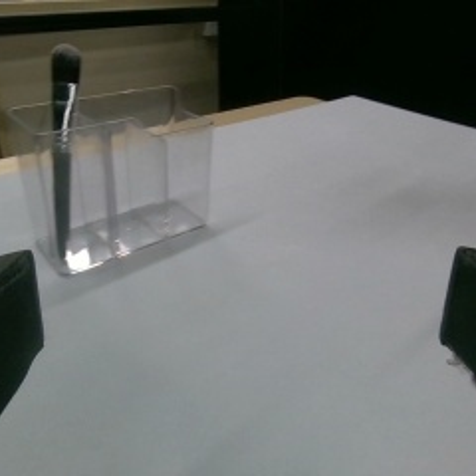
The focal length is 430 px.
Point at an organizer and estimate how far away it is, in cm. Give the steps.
Position in the image: (116, 173)
Edges: (27, 193), (210, 155)
Apparent size = √((210 − 27)² + (193 − 155)²) = 187 px
Real size ≈ 13.0 cm
Depth = focal length × real size ÷ apparent size = 430 × 13.0 ÷ 187 = 29.9 cm
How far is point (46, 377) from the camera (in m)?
0.220
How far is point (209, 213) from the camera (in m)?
0.371
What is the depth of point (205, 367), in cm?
22.9
